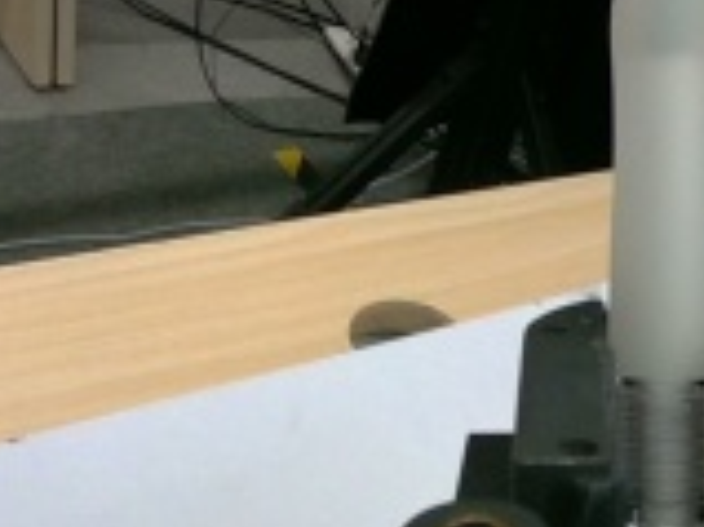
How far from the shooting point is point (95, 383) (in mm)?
350

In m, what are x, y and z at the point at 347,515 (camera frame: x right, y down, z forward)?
(-0.001, 0.077, 0.297)

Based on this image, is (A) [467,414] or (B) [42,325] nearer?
(A) [467,414]

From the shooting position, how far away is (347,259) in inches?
16.91

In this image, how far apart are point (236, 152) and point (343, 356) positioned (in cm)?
137.2

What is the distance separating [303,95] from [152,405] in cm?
158.1

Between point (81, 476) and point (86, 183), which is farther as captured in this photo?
point (86, 183)

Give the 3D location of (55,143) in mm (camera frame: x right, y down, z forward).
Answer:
(-434, -179, 1618)

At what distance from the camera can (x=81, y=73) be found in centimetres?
177.2

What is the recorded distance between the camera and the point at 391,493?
12.07 inches

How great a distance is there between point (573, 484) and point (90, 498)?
0.237 meters

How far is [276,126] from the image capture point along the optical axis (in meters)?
1.768

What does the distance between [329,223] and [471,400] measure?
13.4 centimetres

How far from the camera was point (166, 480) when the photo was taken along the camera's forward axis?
0.975 ft

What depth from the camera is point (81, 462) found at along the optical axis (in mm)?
299

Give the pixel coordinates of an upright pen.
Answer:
(666, 201)

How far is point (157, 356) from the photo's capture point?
365mm
